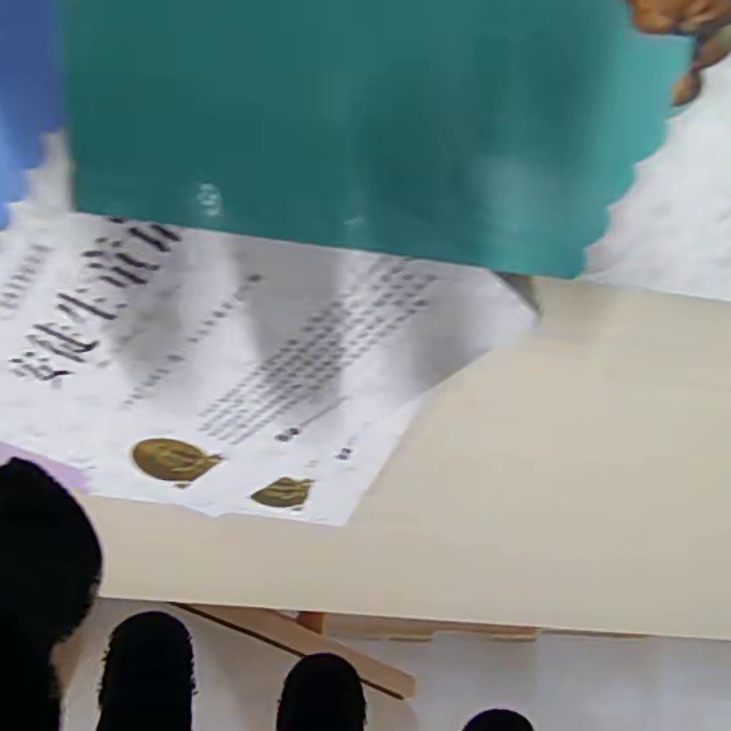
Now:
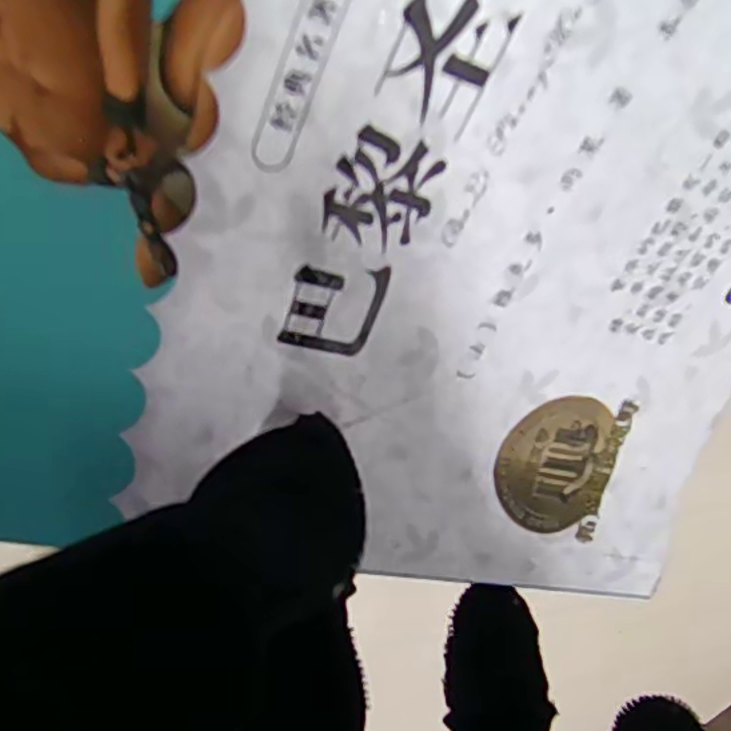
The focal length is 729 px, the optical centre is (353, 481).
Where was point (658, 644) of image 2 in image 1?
out of view
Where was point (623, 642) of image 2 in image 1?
out of view
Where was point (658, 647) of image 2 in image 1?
out of view
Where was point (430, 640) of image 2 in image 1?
out of view
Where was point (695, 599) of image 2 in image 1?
out of view
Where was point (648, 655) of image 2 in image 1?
out of view
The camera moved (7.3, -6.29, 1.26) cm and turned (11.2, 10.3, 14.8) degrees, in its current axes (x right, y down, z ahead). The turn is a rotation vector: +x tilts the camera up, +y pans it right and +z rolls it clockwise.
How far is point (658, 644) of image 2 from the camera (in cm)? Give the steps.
In image 1: out of view, so can't triangulate
Depth by eye ≈ 30.7 cm
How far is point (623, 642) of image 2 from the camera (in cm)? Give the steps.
In image 1: out of view, so can't triangulate
Depth by eye ≈ 29.5 cm
